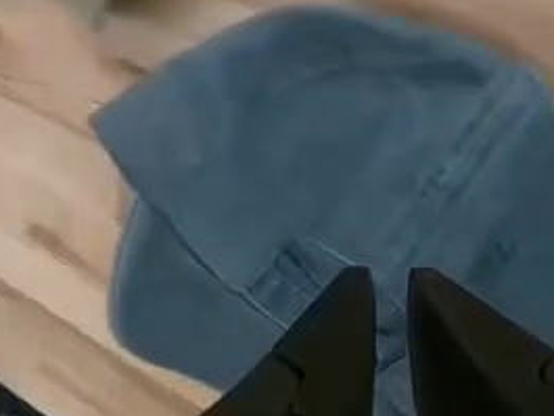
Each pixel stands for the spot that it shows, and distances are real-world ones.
d(point (389,274), point (517,293)): 5 cm.
d(point (128,17), point (509,149)): 18 cm.
d(point (274,178), point (189,306)): 7 cm.
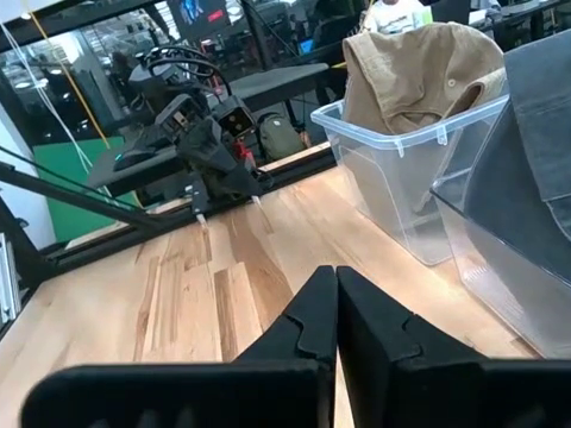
d(point (93,172), point (349,354)): 125 cm.
d(point (22,376), point (489,79)): 59 cm.
d(point (233,175), point (82,35)): 377 cm.
